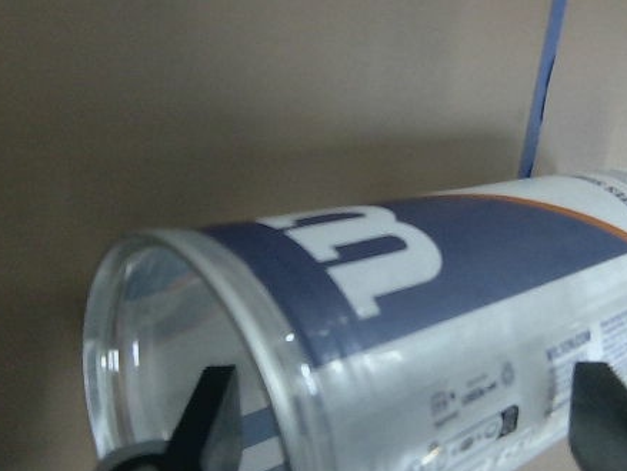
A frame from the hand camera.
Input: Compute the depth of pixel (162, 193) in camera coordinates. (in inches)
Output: 6.0 inches
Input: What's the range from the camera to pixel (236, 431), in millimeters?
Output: 148 millimeters
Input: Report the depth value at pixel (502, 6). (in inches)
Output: 8.3 inches
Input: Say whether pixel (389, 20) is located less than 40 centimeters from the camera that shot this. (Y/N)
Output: Y
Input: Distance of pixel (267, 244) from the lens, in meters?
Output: 0.120 meters
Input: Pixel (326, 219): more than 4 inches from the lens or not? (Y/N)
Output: Y
